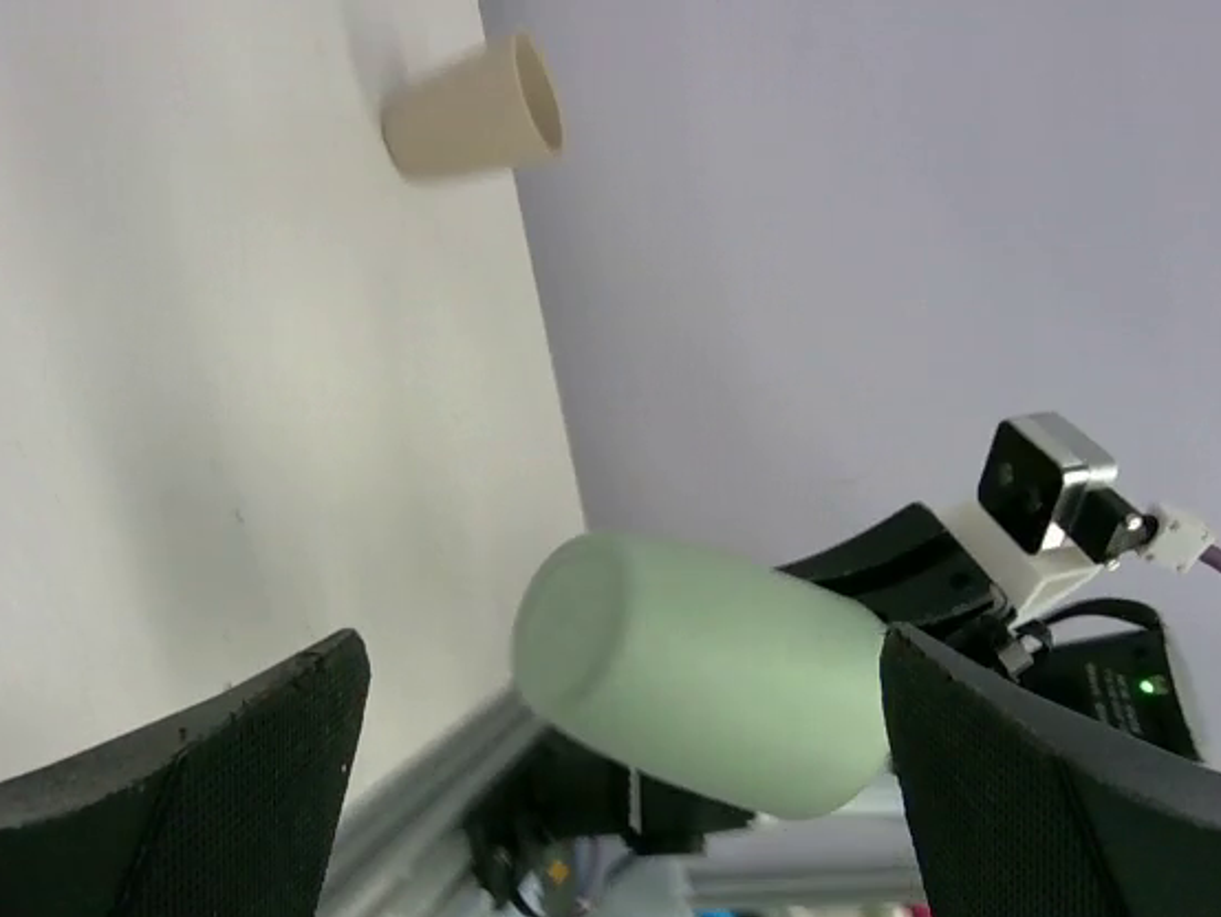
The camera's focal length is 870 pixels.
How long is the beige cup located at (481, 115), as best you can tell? About 120 millimeters
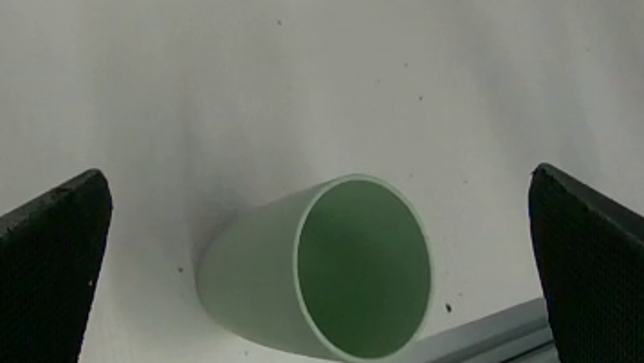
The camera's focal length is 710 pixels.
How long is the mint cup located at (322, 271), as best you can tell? About 114 millimeters
